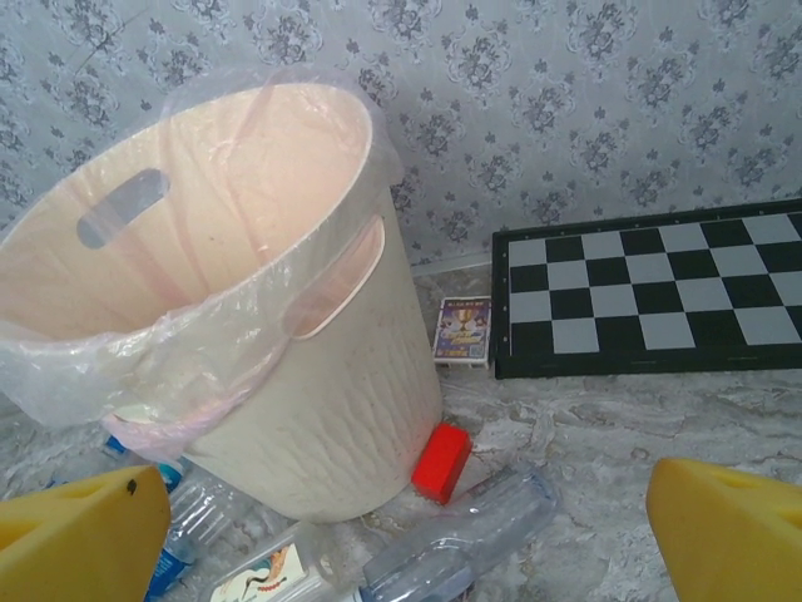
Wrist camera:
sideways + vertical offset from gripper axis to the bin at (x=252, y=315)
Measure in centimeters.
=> Shift 7.1 centimeters left and 3.2 centimeters down.
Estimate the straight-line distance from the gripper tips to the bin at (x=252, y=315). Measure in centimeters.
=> Approximately 15.7 centimeters.
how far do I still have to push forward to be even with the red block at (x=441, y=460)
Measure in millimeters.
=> Approx. 258 millimeters.
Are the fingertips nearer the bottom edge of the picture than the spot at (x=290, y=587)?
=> No.
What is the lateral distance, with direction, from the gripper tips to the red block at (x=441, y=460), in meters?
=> 0.034 meters right.
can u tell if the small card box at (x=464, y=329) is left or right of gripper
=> From what I can see, right.
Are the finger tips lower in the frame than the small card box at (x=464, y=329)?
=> Yes.
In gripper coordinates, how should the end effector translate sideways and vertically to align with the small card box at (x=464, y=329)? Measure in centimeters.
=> It's 6.7 centimeters right and 18.2 centimeters down.
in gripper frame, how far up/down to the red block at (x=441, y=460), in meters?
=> You'd move 0.236 meters down.
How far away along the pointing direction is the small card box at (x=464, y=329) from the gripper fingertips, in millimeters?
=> 399 millimeters or so.
